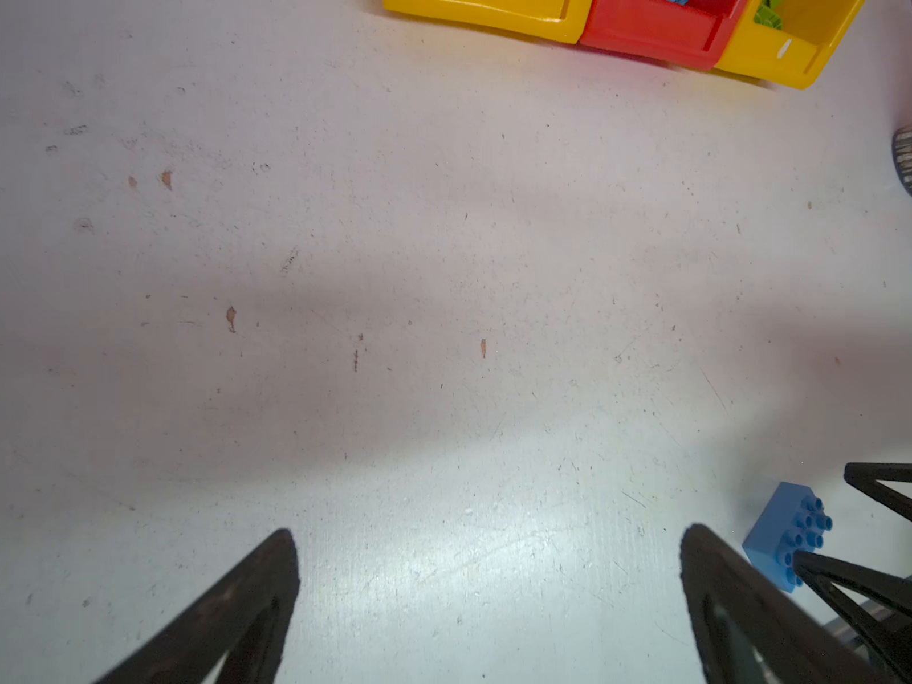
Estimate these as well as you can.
> Which way is the yellow bin at 785,58 from the hand, and how far along each of the hand's axes in inches? A rough figure will do.
right 9, up 5, forward 12
> how much further forward from the jaw tips to the studs-up blue brick at 793,521
In inches, please. A rough figure will do. Digits only.
5
> Relative to where the hand is now, is the studs-up blue brick at 793,521 left or right?
right
